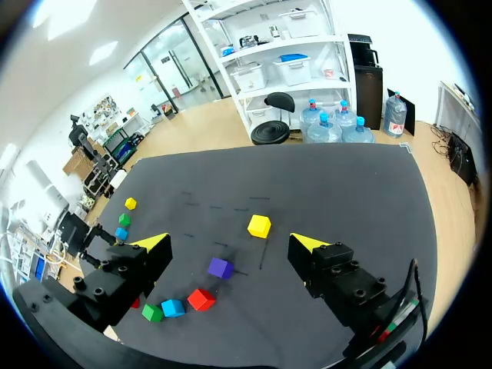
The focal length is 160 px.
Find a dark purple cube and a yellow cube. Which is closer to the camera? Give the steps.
Dark purple cube: pixel (221, 268), depth ≈ 24.0 cm
Yellow cube: pixel (260, 224), depth ≈ 27.4 cm
Depths: 24.0 < 27.4
Closer: dark purple cube
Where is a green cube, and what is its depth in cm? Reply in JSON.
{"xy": [125, 221], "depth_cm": 45.5}
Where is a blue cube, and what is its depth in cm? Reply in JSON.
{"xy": [173, 309], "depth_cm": 20.4}
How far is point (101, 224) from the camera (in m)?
0.56
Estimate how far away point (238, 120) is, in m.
2.47
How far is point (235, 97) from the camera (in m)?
1.46
